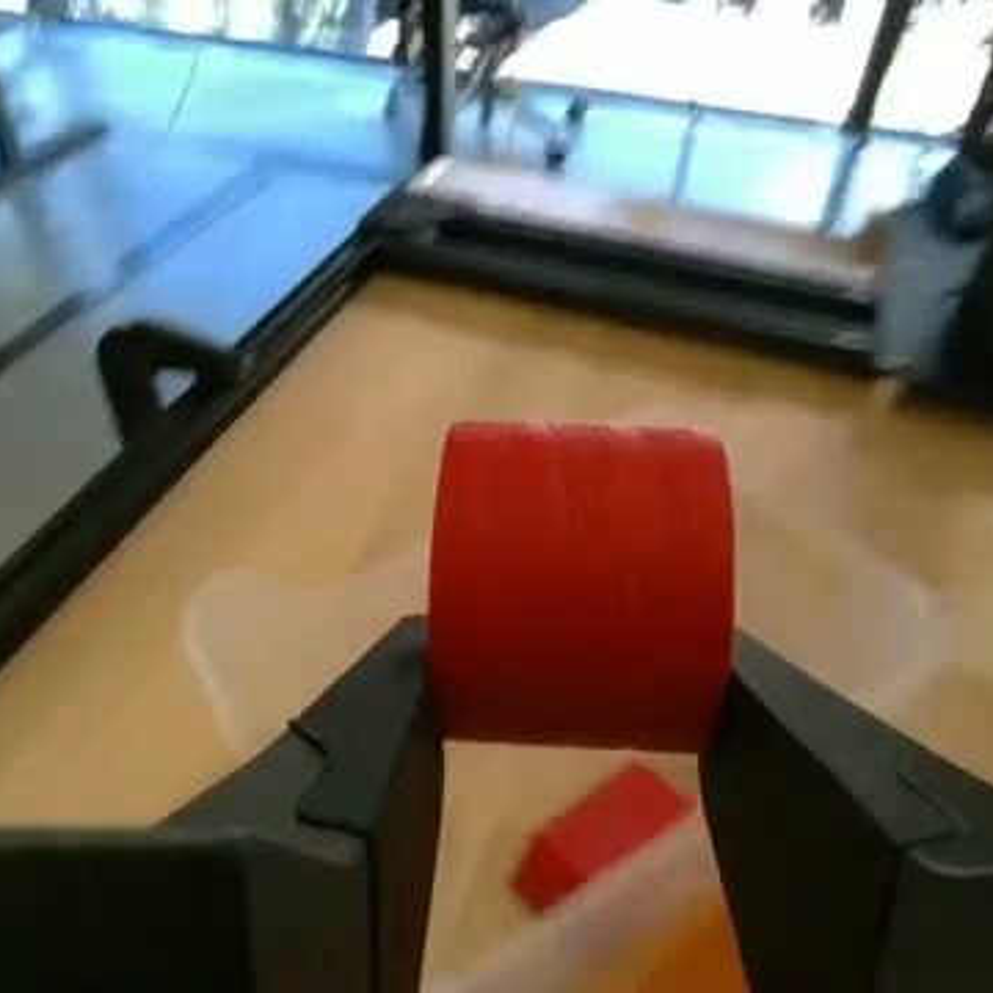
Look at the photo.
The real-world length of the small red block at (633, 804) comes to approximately 5.7 centimeters.
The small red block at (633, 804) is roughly 2.0 centimeters across.
